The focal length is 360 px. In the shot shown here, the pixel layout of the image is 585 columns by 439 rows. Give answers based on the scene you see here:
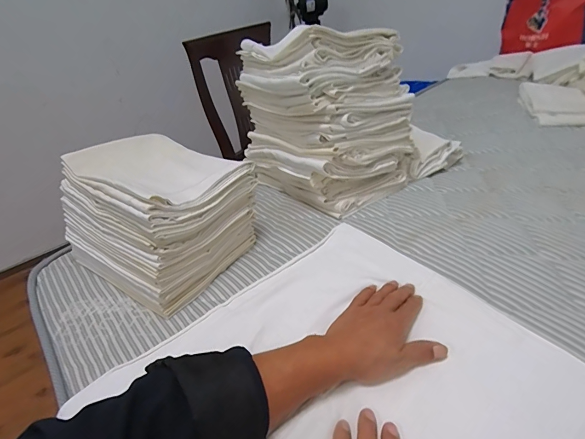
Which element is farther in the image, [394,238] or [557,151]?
[557,151]

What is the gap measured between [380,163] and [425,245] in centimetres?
17.4

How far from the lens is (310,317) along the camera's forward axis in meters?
0.484

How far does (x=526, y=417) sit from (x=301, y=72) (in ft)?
1.677

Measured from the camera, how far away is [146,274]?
1.553 feet

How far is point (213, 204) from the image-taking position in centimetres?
51.1

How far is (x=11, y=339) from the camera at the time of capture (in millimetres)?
1116

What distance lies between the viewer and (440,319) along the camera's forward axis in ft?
1.616

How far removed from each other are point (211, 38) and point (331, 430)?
4.044ft

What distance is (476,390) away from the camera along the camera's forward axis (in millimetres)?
420

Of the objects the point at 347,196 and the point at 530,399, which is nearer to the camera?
the point at 530,399

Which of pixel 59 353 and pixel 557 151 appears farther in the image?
pixel 557 151

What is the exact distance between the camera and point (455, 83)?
115.2cm

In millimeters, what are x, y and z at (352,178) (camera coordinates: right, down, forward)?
(107, -75, 670)

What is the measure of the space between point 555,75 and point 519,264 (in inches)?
26.80

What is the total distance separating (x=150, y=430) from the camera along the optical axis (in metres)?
0.282

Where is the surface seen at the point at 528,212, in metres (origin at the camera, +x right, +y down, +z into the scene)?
(0.403, -0.012, 0.664)

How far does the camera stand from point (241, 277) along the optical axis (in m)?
0.550

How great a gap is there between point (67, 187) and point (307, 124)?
41.0 centimetres

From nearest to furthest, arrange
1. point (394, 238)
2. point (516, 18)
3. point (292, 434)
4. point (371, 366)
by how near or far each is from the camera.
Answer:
1. point (292, 434)
2. point (371, 366)
3. point (394, 238)
4. point (516, 18)

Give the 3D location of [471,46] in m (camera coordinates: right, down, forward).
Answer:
(0.799, -0.780, 1.715)

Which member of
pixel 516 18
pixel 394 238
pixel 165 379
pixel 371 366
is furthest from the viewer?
pixel 516 18

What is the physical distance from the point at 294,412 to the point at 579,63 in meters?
1.050
